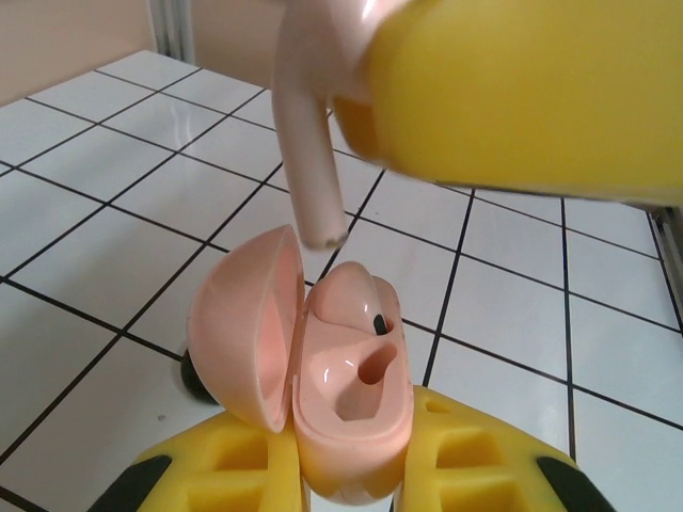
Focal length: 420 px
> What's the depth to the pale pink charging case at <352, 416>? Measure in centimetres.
7.2
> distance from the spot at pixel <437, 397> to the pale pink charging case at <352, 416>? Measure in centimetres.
1.9
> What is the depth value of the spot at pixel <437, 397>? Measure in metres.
0.081
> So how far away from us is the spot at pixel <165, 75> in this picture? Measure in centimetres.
55.7
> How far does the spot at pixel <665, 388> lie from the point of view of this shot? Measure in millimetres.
315
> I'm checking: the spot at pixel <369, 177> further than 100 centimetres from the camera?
Nope.
